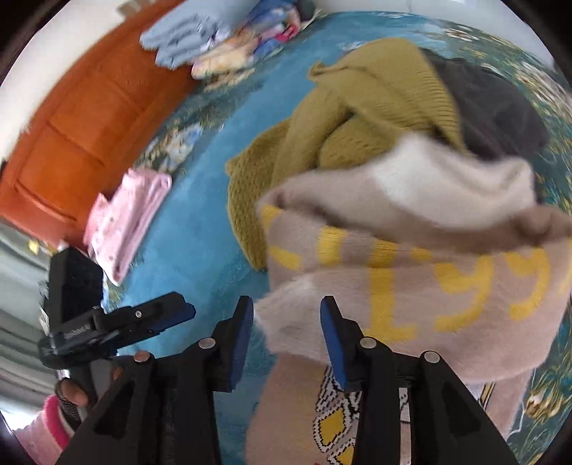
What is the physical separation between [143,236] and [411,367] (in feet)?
1.853

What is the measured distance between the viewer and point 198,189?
0.417 meters

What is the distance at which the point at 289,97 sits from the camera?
1.358ft

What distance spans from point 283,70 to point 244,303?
67.8 centimetres

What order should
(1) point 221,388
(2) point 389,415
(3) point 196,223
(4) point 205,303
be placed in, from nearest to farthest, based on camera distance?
1. (2) point 389,415
2. (1) point 221,388
3. (4) point 205,303
4. (3) point 196,223

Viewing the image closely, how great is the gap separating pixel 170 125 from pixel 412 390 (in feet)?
3.295

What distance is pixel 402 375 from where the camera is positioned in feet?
0.203

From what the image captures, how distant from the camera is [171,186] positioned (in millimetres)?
483

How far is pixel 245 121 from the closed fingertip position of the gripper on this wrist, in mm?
466

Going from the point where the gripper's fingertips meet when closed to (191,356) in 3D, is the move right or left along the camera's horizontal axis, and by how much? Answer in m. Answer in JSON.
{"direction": "left", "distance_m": 0.036}

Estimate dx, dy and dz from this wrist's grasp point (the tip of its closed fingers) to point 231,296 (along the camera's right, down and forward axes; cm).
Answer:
(-7.4, 3.2, 15.7)

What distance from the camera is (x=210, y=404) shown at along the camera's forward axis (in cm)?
5.0

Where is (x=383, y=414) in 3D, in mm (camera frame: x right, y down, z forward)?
(27, 46, 43)

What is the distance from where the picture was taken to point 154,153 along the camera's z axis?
65.8 centimetres

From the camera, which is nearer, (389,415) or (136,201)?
(389,415)

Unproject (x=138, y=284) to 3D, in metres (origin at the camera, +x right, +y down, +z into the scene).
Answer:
(-0.330, 0.086, 0.405)

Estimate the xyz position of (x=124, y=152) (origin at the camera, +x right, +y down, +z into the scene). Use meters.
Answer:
(-0.692, -0.402, 0.688)

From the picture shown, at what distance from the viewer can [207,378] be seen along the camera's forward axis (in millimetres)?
61

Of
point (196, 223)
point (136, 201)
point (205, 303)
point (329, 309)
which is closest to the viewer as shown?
point (329, 309)

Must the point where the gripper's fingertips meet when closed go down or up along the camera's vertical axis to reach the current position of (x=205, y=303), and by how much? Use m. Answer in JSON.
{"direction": "down", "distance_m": 0.048}

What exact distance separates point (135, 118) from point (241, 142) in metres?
0.711

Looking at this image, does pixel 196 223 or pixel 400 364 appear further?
pixel 196 223

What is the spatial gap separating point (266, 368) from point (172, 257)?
0.923 ft

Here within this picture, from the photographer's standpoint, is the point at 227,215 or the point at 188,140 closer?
the point at 227,215

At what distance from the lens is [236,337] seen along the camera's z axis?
8.2cm

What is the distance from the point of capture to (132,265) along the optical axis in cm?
44.4

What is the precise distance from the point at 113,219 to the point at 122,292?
7.60 inches
